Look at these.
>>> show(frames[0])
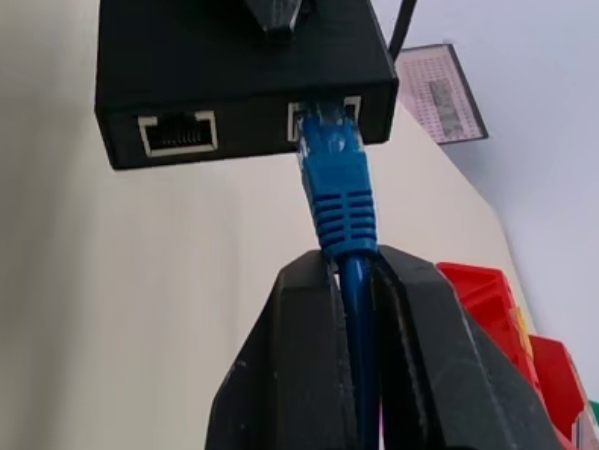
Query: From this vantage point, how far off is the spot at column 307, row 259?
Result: 9.3 cm
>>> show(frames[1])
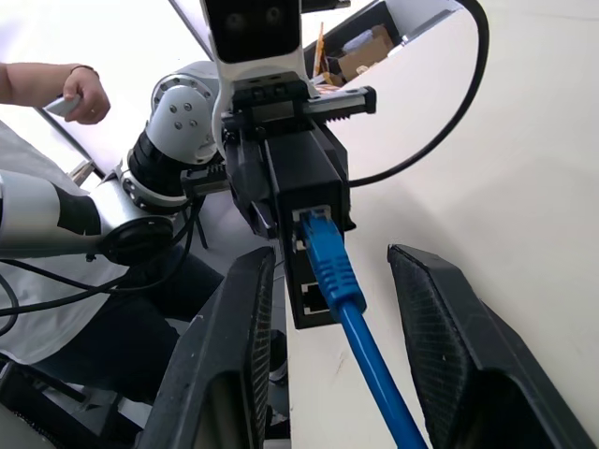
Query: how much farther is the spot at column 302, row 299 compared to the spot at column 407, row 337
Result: 4.0 cm
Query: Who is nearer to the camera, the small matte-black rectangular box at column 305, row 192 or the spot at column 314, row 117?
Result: the small matte-black rectangular box at column 305, row 192
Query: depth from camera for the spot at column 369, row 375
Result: 7.4 cm
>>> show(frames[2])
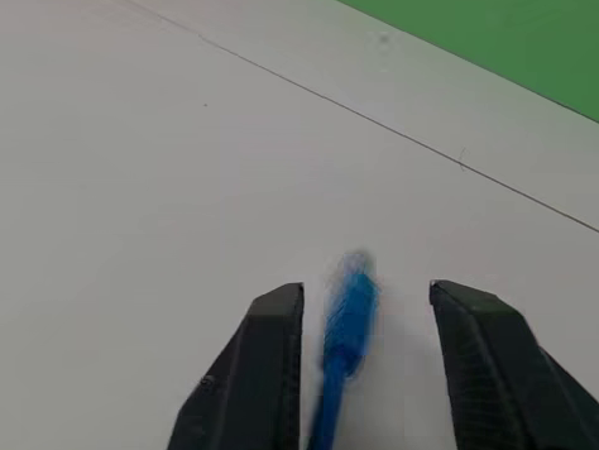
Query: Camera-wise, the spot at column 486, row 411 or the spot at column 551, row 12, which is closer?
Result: the spot at column 486, row 411
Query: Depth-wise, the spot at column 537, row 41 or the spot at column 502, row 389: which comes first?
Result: the spot at column 502, row 389
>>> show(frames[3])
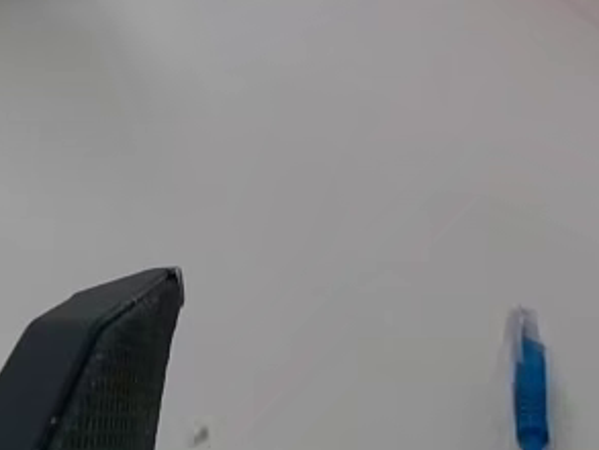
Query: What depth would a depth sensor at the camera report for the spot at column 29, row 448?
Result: 6.3 cm
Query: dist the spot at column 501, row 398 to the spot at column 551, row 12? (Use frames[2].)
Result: 20.0 cm
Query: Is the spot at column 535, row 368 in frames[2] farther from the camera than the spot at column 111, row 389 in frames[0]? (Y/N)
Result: N
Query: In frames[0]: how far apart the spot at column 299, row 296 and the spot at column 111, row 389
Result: 15.0 cm
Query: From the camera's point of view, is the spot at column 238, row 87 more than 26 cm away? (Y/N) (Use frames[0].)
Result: N
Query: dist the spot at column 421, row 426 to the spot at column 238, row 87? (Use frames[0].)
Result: 6.7 cm
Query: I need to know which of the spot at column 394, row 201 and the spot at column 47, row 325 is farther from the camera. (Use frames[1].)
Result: the spot at column 47, row 325
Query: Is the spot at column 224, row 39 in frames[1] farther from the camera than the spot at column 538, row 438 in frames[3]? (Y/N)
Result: N
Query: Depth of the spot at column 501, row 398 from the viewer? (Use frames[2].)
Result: 6.2 cm
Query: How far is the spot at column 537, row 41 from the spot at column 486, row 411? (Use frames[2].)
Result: 20.0 cm
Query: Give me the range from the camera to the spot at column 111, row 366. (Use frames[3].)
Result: 7.8 cm
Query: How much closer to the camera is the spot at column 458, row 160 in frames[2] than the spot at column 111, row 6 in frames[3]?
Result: 14.0 cm
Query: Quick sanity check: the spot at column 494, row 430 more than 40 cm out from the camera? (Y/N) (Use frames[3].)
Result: N
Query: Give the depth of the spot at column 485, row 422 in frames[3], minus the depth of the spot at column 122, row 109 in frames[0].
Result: 10.0 cm
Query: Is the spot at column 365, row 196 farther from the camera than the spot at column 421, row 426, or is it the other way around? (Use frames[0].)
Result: the spot at column 365, row 196
